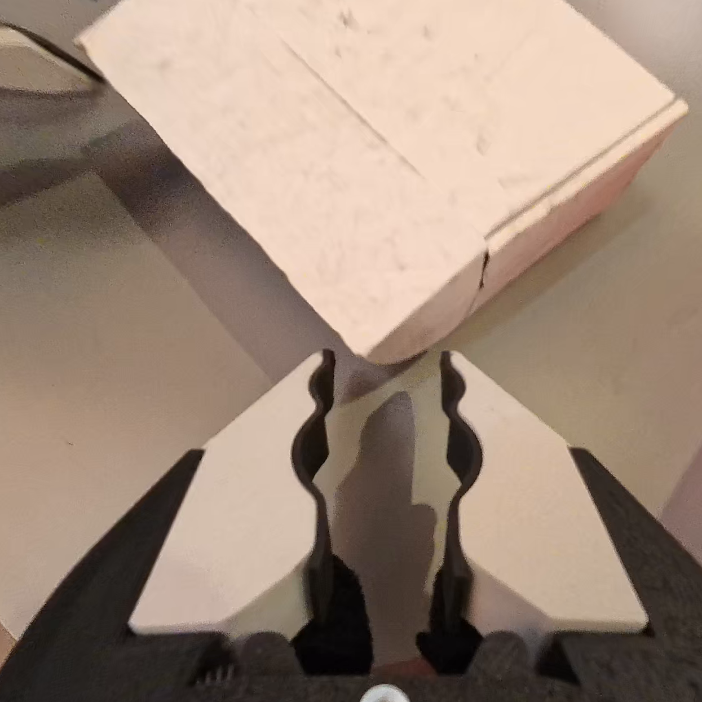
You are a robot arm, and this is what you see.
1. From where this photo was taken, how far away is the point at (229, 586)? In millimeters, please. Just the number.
65
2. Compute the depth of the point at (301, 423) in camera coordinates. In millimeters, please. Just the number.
100
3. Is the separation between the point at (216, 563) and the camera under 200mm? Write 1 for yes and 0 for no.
1
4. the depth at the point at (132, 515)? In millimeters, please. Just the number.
79
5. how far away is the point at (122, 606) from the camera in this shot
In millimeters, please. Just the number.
64
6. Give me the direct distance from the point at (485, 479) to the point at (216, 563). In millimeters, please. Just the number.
48
